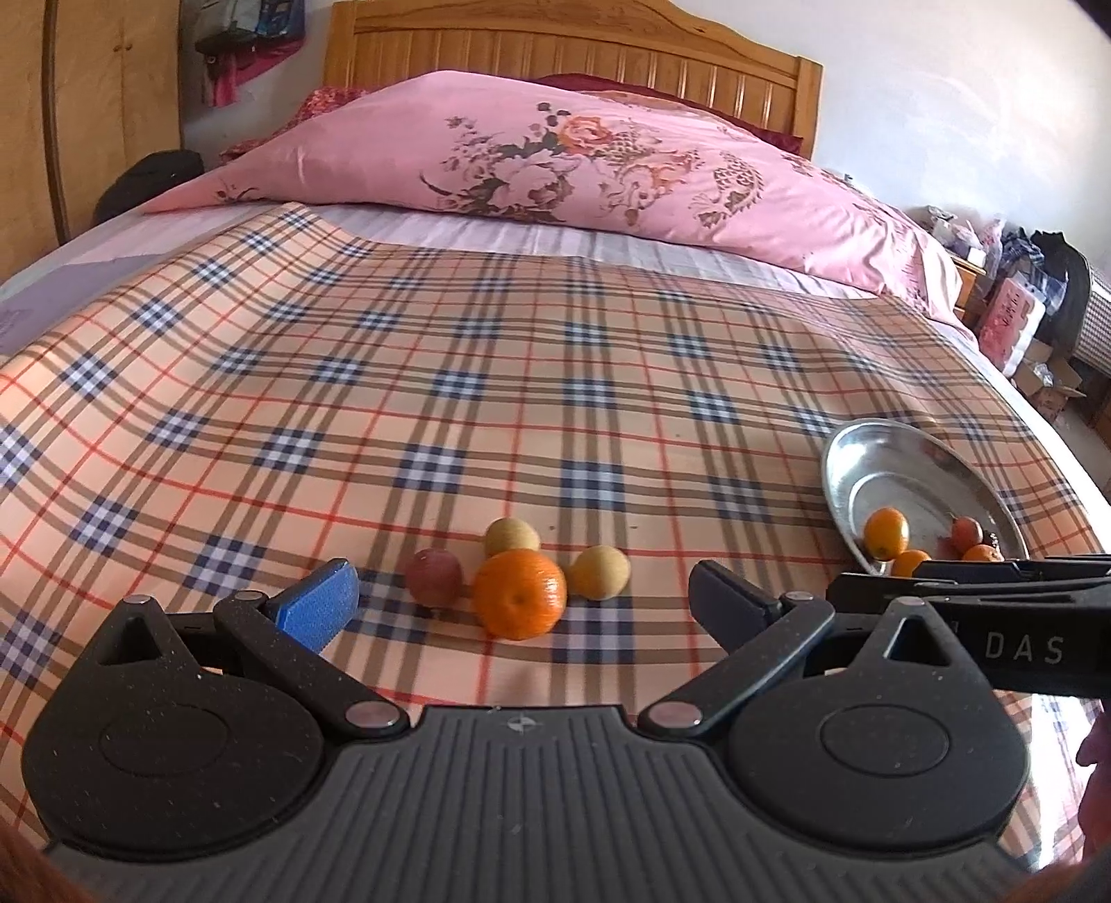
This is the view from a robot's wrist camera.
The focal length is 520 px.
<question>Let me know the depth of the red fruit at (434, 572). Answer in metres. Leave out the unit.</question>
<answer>0.236</answer>
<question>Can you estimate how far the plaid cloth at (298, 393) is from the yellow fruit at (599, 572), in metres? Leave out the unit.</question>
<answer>0.261</answer>
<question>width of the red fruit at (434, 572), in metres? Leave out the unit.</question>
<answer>0.028</answer>
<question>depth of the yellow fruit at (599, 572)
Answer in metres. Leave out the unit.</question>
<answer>0.244</answer>
